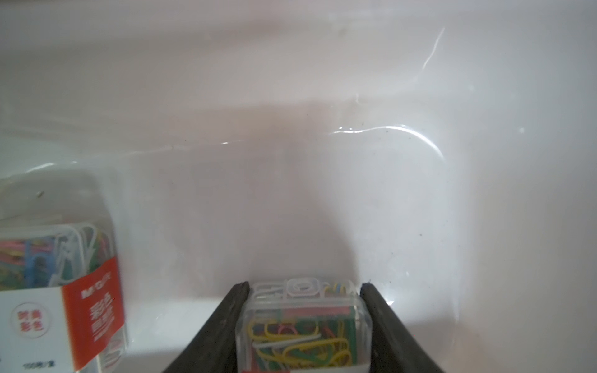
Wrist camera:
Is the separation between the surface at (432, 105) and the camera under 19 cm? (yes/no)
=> yes
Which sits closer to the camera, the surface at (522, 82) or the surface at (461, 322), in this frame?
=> the surface at (522, 82)
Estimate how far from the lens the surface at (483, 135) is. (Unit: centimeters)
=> approx. 9.3 cm
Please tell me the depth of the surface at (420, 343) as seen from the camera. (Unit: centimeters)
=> approx. 10.9 cm
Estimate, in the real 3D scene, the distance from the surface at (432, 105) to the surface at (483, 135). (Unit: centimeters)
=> approx. 2.7 cm
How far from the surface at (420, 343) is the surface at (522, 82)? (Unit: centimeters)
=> approx. 12.4 cm
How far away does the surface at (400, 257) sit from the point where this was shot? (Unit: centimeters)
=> approx. 10.2 cm
